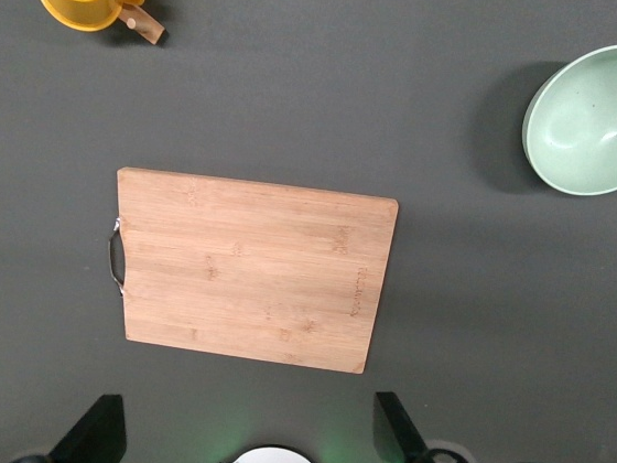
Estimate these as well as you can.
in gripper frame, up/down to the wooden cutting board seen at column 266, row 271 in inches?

up by 0.6

